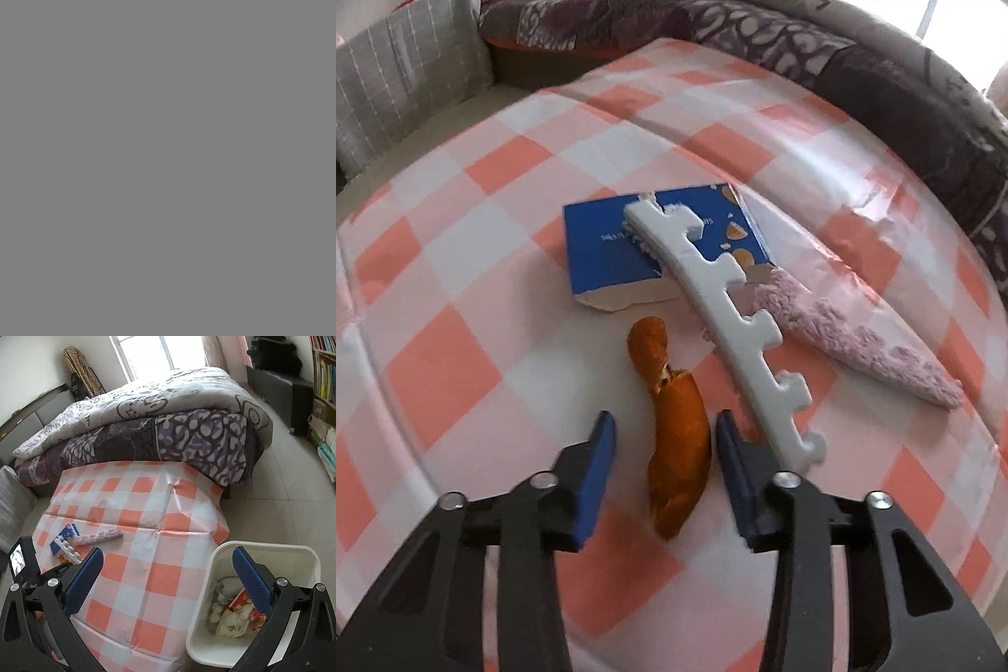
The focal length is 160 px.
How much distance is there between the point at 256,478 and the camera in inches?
26.04

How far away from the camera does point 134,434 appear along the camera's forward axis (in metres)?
0.48

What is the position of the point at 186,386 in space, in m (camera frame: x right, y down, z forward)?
(0.066, -0.430, 0.466)

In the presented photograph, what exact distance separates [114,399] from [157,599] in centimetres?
77.3

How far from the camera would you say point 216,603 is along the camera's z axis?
38.7 cm

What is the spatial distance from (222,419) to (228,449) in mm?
94

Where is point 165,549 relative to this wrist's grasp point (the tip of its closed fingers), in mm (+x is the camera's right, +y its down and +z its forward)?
(-7, 49, 164)

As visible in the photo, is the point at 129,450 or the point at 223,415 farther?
the point at 129,450

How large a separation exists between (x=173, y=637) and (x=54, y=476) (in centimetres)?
92.4

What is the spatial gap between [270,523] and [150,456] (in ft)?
1.65

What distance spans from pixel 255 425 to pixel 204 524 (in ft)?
1.21

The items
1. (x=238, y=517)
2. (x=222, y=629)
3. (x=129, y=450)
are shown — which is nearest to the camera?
(x=222, y=629)

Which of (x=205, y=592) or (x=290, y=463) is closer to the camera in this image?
(x=205, y=592)

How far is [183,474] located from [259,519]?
0.36m

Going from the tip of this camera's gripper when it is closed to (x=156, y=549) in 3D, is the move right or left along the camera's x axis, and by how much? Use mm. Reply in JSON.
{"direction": "left", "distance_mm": 24}

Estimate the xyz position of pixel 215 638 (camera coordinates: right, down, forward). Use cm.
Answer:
(12.8, 36.5, 30.3)

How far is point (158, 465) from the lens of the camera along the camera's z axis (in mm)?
472

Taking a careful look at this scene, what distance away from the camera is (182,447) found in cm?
44.8

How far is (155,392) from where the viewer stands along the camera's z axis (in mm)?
525

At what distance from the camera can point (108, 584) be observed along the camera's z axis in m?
0.28

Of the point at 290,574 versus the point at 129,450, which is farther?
the point at 129,450

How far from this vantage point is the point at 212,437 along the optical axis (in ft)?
1.31

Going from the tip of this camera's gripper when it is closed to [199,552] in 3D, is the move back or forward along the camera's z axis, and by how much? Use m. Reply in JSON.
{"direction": "forward", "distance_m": 0.144}

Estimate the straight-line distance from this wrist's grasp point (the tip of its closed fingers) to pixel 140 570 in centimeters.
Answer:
18.4

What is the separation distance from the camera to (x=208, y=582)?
0.765ft

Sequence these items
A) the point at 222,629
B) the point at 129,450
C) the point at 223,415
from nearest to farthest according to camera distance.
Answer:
the point at 222,629 → the point at 223,415 → the point at 129,450

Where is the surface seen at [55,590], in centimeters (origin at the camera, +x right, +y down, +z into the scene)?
(-6.0, 4.6, 6.0)
